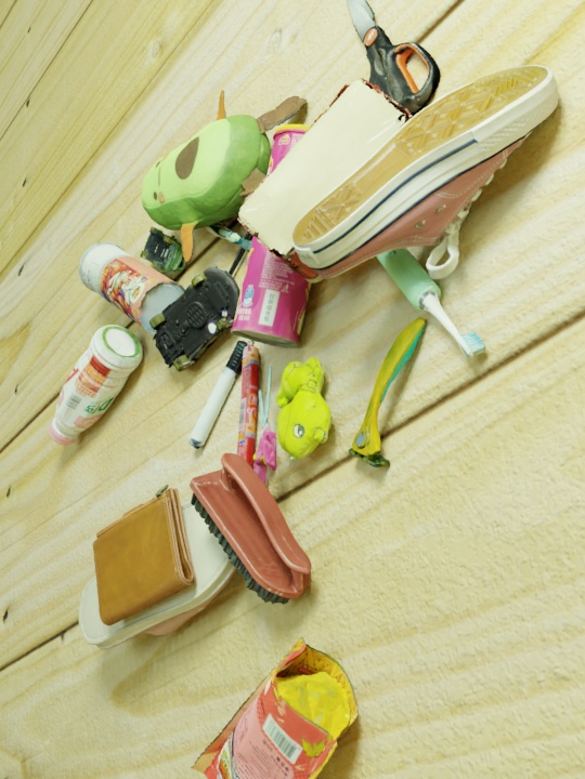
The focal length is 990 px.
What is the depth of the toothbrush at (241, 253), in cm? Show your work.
Edges: (230, 228), (233, 275)
True size across the view ~ 5.2 cm
Size in the image = sqrt((233 - 230)**2 + (275 - 228)**2) = 47 px
Depth = focal length * true size / size in the image = 990 * 5.2 / 47 = 109.5 cm
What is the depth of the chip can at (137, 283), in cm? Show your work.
Edges: (84, 251), (164, 309)
True size across the view ~ 12.5 cm
Size in the image = sqrt((164 - 84)**2 + (309 - 251)**2) = 99 px
Depth = focal length * true size / size in the image = 990 * 12.5 / 99 = 125.0 cm
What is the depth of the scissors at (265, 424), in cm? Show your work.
Edges: (269, 363), (265, 483)
True size across the view ~ 11.6 cm
Size in the image = sqrt((269 - 265)**2 + (483 - 363)**2) = 120 px
Depth = focal length * true size / size in the image = 990 * 11.6 / 120 = 95.7 cm
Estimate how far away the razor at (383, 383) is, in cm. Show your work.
Edges: (417, 317), (376, 467)
True size across the view ~ 13.3 cm
Size in the image = sqrt((417 - 376)**2 + (467 - 317)**2) = 156 px
Depth = focal length * true size / size in the image = 990 * 13.3 / 156 = 84.4 cm
